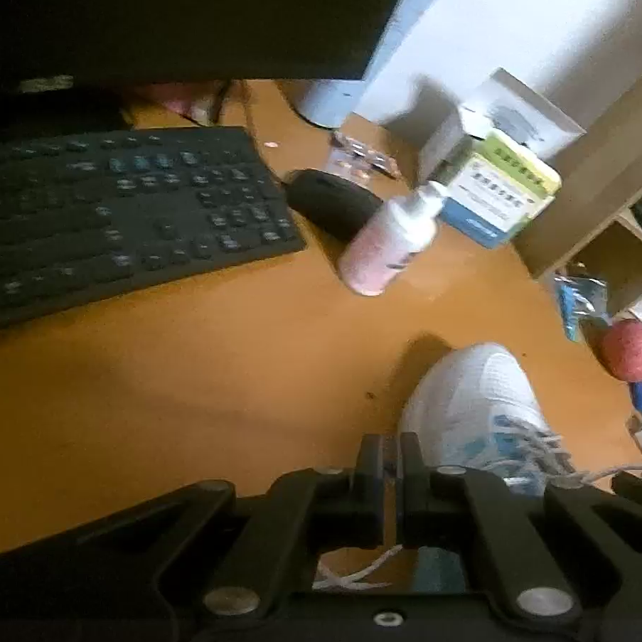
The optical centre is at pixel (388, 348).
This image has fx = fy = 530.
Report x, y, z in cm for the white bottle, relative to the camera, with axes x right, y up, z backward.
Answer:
[1.1, 7.1, -39.2]
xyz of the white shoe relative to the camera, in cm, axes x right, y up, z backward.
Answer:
[5.8, -6.2, -35.3]
